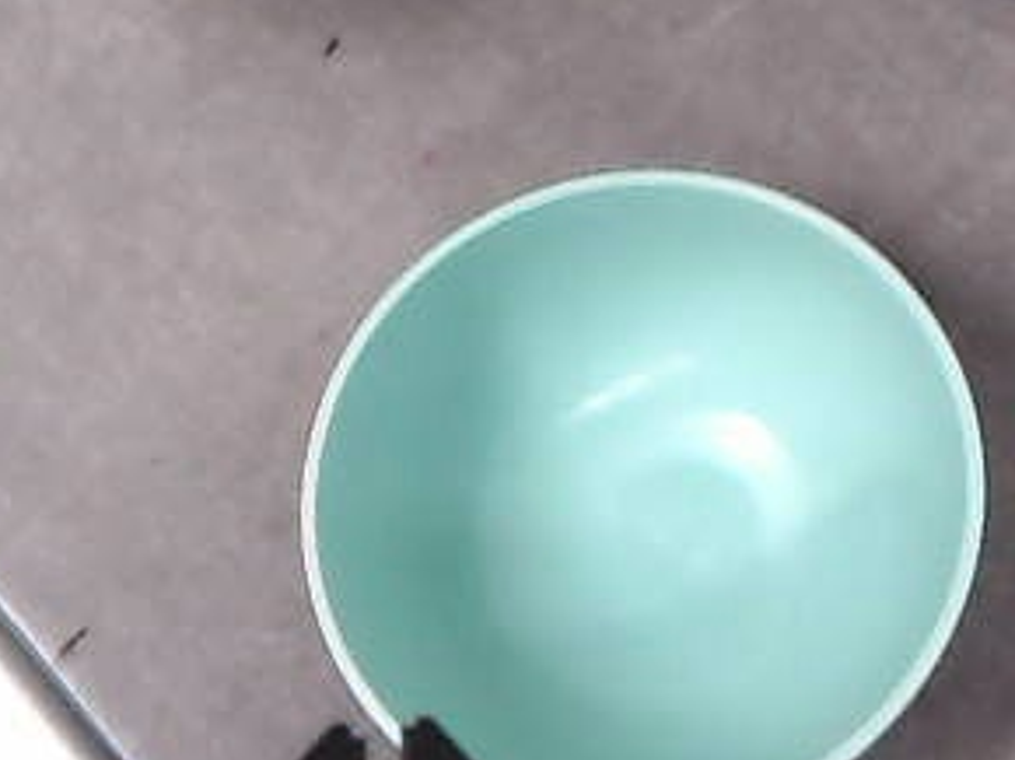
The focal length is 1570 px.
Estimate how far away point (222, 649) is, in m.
0.353
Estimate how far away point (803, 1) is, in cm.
35.5
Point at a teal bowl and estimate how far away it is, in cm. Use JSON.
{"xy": [645, 488], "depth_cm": 33.1}
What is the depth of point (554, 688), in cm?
31.1
